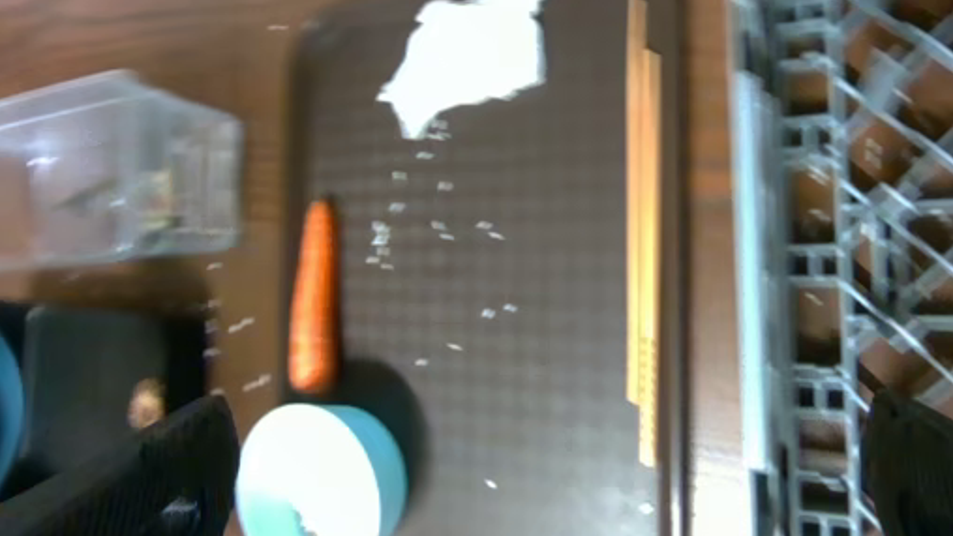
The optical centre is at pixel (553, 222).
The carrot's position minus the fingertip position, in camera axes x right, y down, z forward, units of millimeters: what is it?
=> (-168, 16, 337)
